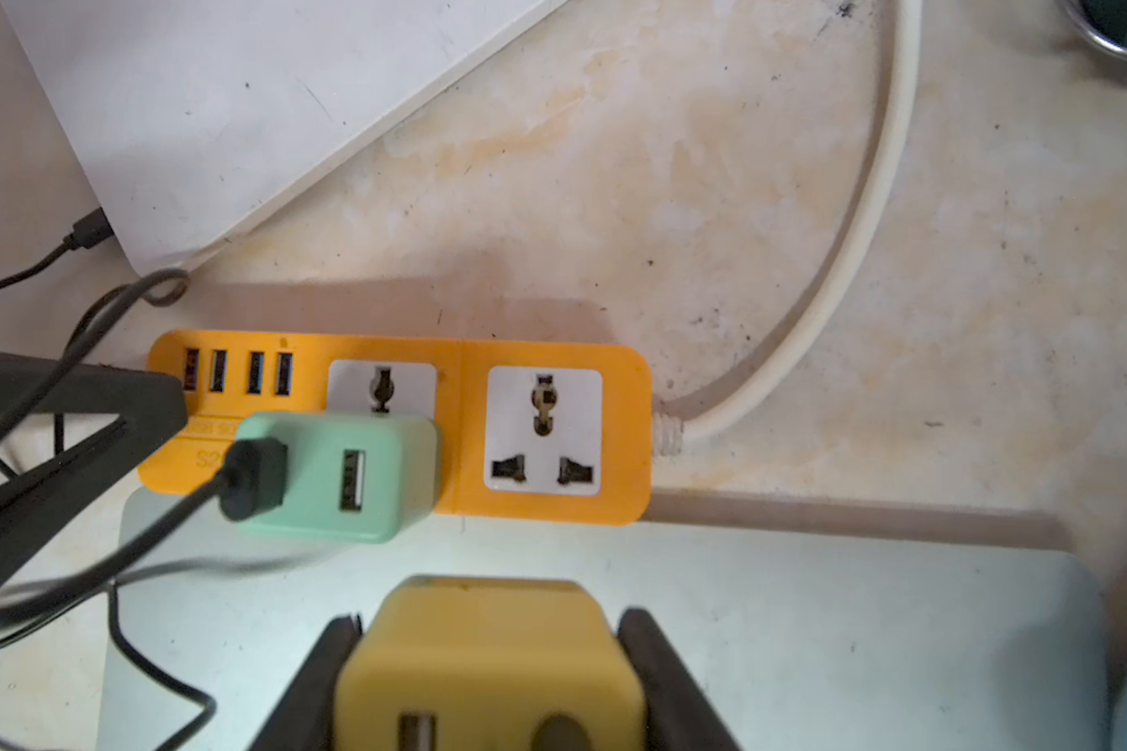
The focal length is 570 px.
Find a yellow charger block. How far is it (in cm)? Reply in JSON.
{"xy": [480, 659], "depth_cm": 7.6}
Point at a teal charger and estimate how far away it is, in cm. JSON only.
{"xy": [362, 460], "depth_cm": 12.7}
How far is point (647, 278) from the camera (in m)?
0.201
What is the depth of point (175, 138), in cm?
21.4
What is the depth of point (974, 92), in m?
0.198
